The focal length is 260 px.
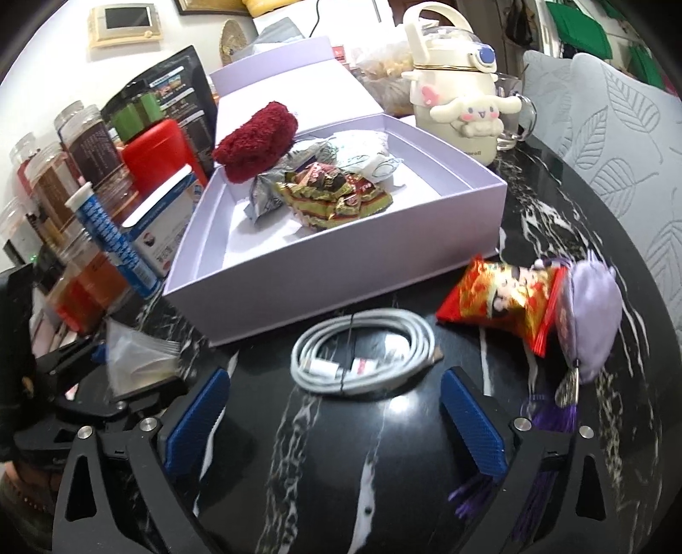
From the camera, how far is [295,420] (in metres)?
0.13

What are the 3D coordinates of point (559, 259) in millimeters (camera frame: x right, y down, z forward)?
(172, -24, 147)

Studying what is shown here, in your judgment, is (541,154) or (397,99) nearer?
(541,154)

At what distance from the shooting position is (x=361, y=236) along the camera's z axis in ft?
0.44

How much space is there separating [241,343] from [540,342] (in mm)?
181

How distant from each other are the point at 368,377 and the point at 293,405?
0.05 m

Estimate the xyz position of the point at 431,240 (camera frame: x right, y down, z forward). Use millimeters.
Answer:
(56, -30, 145)

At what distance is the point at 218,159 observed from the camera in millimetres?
200

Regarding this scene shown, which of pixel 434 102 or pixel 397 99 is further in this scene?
pixel 397 99

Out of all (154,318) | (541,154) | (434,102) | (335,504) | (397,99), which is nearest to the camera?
(335,504)

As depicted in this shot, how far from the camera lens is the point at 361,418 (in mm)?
123

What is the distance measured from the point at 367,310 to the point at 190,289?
0.357 ft

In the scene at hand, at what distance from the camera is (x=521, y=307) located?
0.10 metres

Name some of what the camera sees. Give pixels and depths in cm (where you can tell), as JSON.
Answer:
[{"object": "black marble-patterned tabletop", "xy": [324, 469], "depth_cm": 10.9}, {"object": "purple tassel", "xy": [593, 311]}, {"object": "white printed wrapper", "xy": [367, 160], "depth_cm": 21.9}, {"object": "crinkled silver foil packet", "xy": [267, 196], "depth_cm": 24.9}, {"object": "red-and-gold snack packet", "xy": [499, 298], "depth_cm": 11.2}, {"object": "cream character-shaped bottle", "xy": [460, 102], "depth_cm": 16.9}]

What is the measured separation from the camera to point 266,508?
0.323 ft

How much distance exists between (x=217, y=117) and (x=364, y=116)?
0.848 ft

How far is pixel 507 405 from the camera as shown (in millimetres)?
104

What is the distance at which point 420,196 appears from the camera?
0.23 meters
